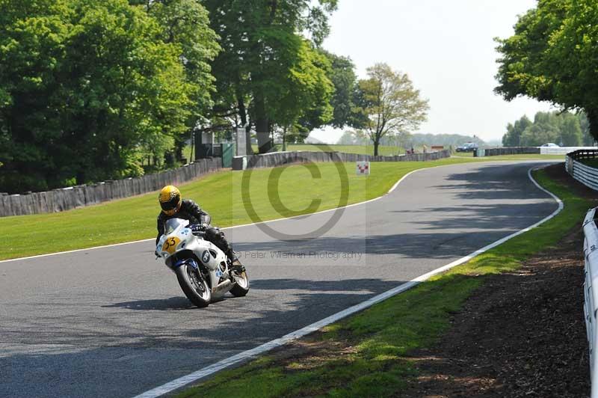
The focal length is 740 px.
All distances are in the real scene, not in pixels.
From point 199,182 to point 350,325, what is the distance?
41.4 metres

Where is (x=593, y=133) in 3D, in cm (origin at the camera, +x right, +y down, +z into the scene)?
(2250, -500, 5666)

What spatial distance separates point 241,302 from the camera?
10.6 metres

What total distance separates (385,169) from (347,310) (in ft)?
160

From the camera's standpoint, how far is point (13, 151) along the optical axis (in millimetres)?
46094

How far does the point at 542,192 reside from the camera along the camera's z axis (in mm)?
37812

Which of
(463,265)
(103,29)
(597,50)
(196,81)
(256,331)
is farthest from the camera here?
(196,81)

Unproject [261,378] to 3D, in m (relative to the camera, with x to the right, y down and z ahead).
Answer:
(-0.32, 1.53, 6.30)

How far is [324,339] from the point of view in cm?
797

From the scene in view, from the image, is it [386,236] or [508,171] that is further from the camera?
[508,171]

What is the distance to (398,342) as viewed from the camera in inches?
297

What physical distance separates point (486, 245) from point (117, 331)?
1067cm

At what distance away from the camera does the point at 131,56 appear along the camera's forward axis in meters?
49.0

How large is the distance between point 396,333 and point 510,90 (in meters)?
57.7

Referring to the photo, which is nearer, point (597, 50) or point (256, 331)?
point (256, 331)

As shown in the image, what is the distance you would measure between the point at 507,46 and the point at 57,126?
1366 inches

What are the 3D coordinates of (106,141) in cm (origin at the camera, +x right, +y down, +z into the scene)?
(-1303, -392, 5016)

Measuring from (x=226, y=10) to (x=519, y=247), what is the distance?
170ft

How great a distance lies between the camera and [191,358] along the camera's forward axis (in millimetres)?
7215

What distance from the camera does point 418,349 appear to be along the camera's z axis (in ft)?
24.1

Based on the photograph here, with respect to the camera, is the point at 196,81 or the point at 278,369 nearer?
the point at 278,369

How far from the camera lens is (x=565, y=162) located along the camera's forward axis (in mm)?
57188

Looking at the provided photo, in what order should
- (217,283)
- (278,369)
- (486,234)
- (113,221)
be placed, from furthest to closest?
1. (113,221)
2. (486,234)
3. (217,283)
4. (278,369)
